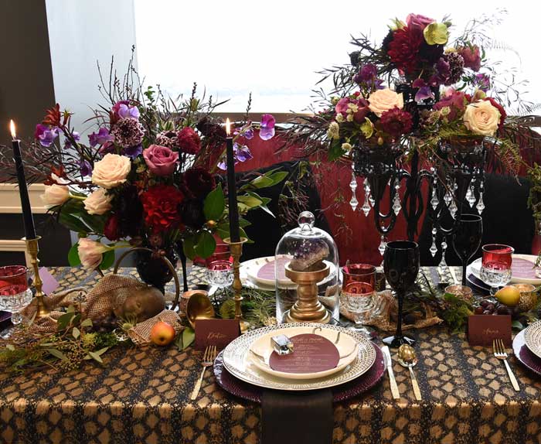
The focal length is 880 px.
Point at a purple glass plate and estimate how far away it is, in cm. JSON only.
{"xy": [336, 391], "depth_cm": 156.4}
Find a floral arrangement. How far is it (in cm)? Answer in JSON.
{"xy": [417, 95], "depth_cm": 183.6}
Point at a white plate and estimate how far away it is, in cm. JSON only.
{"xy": [267, 380], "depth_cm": 158.7}
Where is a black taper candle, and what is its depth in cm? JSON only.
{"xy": [232, 187], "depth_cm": 170.7}
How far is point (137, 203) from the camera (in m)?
1.813
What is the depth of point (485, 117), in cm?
177.9
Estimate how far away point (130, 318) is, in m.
1.845
